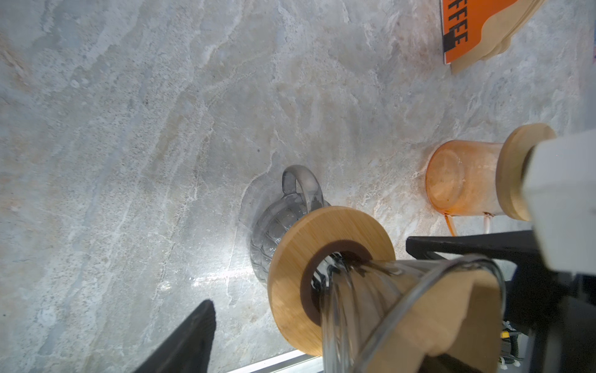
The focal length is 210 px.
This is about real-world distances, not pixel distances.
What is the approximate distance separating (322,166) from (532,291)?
18.9cm

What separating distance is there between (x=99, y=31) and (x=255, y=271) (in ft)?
0.835

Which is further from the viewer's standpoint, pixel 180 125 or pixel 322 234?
pixel 180 125

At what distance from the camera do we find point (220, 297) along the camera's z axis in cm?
22.9

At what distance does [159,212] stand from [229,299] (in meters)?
0.114

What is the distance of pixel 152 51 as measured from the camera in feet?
0.636

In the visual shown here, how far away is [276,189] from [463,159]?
0.239 meters

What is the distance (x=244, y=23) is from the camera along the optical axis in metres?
0.217

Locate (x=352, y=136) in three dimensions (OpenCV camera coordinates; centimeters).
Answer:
(7.5, -6.5, 26.7)

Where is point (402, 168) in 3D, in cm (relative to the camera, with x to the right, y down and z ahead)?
(15.6, -3.0, 29.6)

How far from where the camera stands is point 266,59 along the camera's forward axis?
226 mm

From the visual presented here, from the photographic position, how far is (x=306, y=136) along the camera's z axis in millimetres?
247

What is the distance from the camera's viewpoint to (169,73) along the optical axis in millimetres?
199

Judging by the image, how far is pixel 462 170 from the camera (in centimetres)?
26.0

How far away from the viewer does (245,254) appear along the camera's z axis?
23.4 cm

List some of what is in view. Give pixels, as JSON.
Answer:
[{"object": "brown paper coffee filter", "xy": [451, 320]}, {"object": "glass server", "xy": [277, 222]}, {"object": "orange glass cup", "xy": [461, 183]}, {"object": "clear glass dripper", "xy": [351, 291]}]

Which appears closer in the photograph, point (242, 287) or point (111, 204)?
point (111, 204)

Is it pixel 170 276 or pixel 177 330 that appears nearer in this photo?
pixel 177 330
